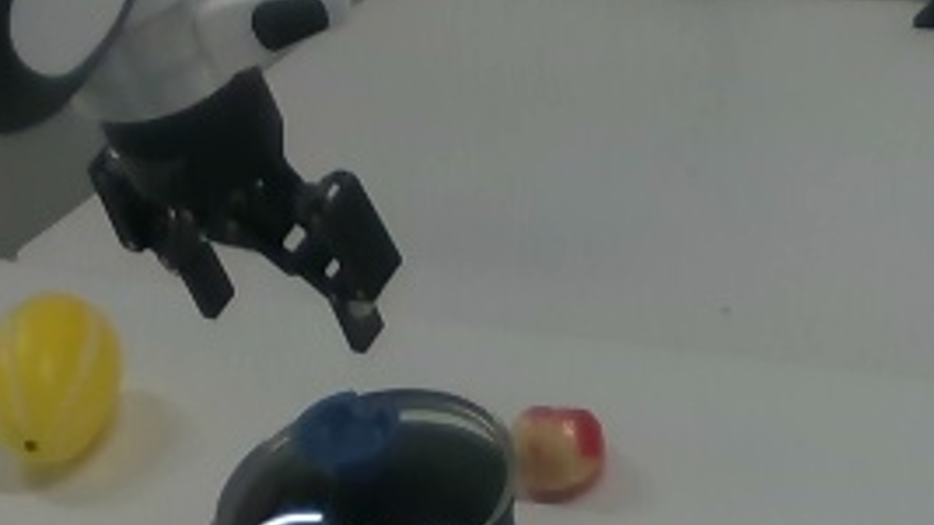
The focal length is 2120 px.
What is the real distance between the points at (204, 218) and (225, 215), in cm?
2.7
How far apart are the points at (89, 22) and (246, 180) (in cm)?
15.5
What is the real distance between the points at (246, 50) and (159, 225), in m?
0.168
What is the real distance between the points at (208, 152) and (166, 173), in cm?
2.2
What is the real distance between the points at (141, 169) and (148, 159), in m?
0.010
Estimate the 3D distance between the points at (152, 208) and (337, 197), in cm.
14.0
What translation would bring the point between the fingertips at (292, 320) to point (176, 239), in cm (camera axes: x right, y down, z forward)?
-4.8, -3.6, -4.6
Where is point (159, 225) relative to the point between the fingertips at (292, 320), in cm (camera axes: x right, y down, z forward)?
-6.3, -4.6, -1.3
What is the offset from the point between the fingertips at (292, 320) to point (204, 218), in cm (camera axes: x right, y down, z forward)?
-3.1, -4.4, -6.0
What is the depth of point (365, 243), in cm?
97.8
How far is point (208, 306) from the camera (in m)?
1.069
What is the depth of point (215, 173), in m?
0.941
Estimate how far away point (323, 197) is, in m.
0.955
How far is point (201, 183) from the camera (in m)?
0.942
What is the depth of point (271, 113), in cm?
95.8
